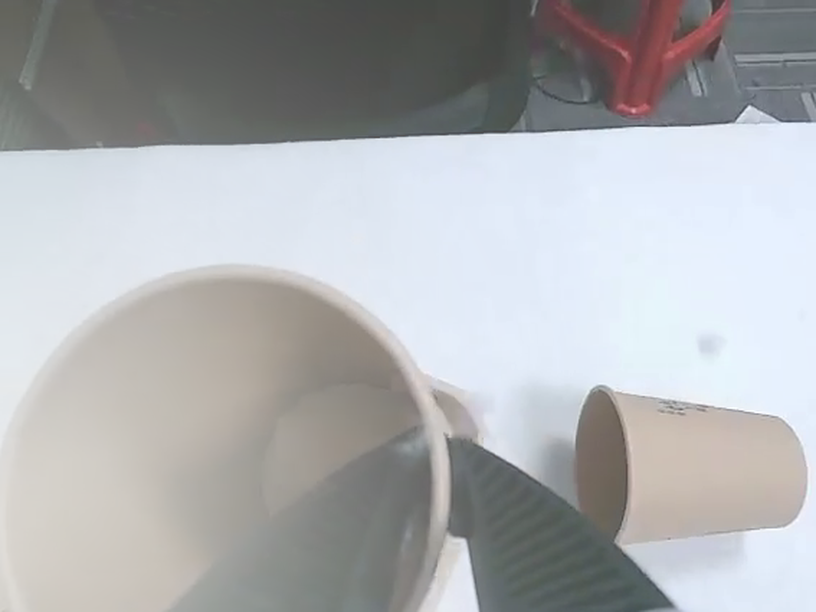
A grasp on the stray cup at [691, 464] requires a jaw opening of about 5.8 cm.
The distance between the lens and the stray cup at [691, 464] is 26.5 cm.
